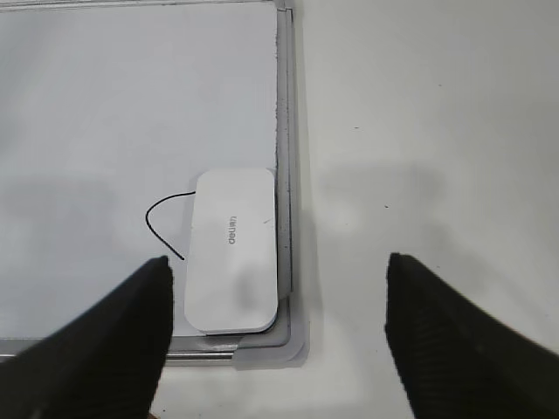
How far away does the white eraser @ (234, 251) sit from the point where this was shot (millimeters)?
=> 298mm
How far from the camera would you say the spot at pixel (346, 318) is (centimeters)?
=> 31.0cm
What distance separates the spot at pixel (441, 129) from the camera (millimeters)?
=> 411mm
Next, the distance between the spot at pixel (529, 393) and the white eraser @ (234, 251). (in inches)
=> 9.7in
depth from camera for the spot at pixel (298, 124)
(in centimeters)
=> 42.1cm
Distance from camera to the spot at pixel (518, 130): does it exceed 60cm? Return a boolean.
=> false
